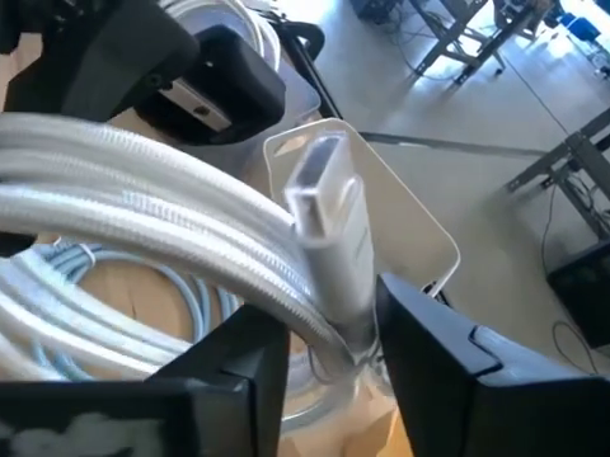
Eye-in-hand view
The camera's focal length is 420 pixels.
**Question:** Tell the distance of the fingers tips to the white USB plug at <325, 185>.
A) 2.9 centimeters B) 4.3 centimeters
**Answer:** B

